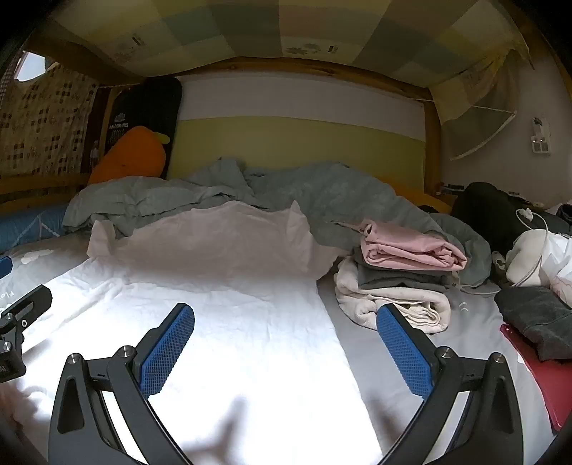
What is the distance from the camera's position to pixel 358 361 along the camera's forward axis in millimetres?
210

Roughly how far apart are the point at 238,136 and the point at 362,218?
78.5 centimetres

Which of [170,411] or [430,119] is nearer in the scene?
[170,411]

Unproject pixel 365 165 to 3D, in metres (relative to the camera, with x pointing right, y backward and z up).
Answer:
(0.437, -1.086, 0.413)

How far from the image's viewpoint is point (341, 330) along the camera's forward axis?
0.27m

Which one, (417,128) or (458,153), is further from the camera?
(417,128)

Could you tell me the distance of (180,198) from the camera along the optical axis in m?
0.68

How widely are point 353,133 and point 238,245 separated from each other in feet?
3.08

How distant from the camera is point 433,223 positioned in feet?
1.57

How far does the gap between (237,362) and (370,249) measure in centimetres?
21.6

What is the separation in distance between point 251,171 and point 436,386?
107.4 centimetres

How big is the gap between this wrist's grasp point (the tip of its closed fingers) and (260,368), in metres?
0.11

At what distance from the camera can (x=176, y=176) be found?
1067 mm

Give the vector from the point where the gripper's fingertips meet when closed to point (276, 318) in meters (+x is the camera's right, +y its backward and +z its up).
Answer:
(-0.013, -0.156, -0.067)

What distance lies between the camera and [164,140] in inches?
38.38

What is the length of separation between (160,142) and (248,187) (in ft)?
1.98

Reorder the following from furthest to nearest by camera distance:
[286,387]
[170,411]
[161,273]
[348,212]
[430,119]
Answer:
[430,119] > [348,212] > [161,273] > [286,387] > [170,411]

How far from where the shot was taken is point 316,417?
136 millimetres

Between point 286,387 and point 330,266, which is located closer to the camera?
point 286,387

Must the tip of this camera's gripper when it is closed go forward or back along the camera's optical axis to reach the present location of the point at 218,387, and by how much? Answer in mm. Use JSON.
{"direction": "forward", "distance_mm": 32}

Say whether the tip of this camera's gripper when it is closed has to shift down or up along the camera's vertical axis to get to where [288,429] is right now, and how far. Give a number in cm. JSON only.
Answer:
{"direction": "down", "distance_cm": 11.0}

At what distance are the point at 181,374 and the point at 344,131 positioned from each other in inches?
47.64

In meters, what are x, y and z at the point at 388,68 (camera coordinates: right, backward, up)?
(0.538, -0.781, 0.899)

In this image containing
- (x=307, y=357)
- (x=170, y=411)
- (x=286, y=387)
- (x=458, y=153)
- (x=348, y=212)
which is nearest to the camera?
(x=170, y=411)

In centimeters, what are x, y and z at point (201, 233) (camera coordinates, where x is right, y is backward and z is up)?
(-22.4, -56.3, 2.2)

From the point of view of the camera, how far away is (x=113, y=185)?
0.67 meters

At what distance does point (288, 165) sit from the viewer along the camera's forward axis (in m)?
1.07
